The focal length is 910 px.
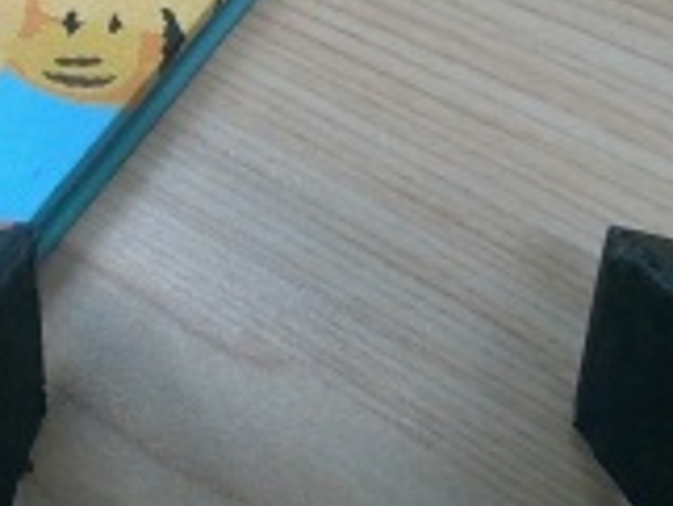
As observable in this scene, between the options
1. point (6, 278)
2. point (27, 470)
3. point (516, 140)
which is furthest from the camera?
point (516, 140)

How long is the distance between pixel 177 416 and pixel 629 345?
0.049 m

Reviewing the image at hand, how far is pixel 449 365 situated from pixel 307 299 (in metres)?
0.019

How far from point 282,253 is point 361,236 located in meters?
0.011

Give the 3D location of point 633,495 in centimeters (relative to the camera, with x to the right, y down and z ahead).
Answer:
(2.8, 2.3, 9.1)

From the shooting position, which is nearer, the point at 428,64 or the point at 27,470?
the point at 27,470

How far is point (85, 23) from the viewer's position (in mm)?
119

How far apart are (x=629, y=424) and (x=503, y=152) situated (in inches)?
1.95

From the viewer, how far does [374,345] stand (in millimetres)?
112

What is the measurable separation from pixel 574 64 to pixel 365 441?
65 millimetres

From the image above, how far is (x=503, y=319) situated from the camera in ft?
0.377

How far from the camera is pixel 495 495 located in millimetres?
104

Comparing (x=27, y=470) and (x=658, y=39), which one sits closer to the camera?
(x=27, y=470)

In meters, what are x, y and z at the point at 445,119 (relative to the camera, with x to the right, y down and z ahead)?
(0.015, -0.019, 0.129)

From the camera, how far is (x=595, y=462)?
0.352 feet

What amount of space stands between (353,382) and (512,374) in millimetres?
19

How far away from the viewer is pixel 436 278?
0.383 feet

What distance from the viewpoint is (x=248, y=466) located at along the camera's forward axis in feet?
0.337

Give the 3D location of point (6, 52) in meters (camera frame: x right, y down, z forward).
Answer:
(-0.043, -0.026, 0.115)

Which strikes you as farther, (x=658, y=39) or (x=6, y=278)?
(x=658, y=39)

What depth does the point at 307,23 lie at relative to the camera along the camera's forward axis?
0.136m

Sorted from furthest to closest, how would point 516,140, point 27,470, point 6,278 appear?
point 516,140, point 27,470, point 6,278

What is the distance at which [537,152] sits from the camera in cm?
12.8
